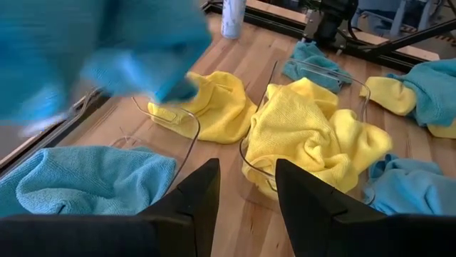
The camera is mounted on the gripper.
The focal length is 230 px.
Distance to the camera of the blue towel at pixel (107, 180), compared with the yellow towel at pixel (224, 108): closer.
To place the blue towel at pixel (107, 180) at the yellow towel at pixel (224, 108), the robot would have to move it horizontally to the right in the image.
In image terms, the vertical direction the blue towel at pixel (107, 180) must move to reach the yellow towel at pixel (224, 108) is up.
